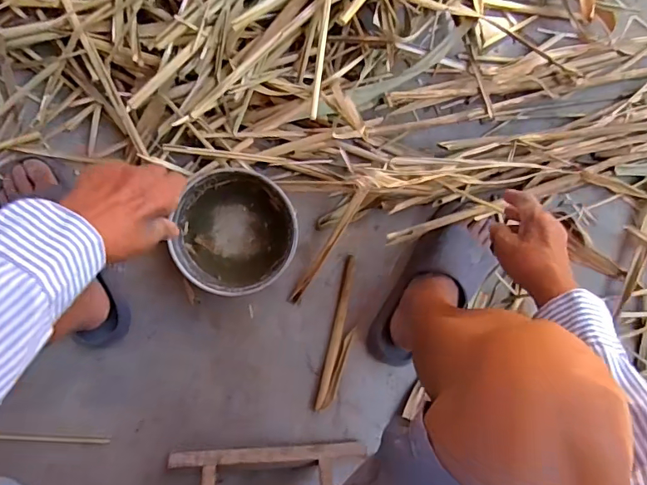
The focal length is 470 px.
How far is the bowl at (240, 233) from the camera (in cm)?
64.7
